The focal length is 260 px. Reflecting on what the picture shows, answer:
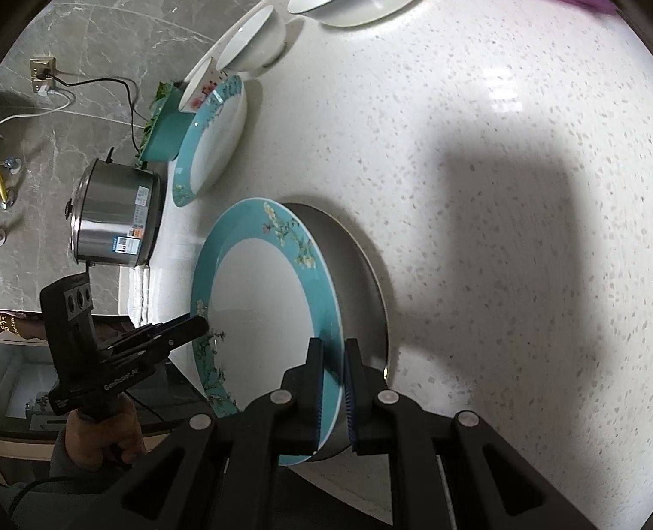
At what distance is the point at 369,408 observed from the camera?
0.072 meters

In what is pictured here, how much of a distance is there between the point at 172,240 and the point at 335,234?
0.379 m

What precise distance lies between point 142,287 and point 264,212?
521 mm

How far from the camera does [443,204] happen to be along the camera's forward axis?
5.19 inches

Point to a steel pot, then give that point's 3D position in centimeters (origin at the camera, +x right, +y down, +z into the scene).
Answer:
[114,214], at (-42.7, -10.9, 40.0)

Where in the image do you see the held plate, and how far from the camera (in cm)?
(260,300), 19.3 cm

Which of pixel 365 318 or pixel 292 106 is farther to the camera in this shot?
pixel 292 106

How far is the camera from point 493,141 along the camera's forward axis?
0.374 ft

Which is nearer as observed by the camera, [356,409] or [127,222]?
[356,409]

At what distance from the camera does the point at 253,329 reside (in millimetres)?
198

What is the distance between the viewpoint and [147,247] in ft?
1.580

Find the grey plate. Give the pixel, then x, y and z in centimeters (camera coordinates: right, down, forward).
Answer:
[364, 292], at (2.0, 1.4, 13.9)

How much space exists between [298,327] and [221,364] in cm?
11.9

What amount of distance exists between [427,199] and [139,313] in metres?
0.635

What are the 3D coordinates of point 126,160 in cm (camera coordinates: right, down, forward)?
(-58.4, -31.7, 56.6)

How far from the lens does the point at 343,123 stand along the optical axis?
18.4cm

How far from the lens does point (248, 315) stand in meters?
0.204

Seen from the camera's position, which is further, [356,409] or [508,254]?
[508,254]

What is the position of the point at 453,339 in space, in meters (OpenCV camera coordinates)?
(0.065, 0.038, 0.121)

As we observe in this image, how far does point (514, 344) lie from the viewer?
0.100 m
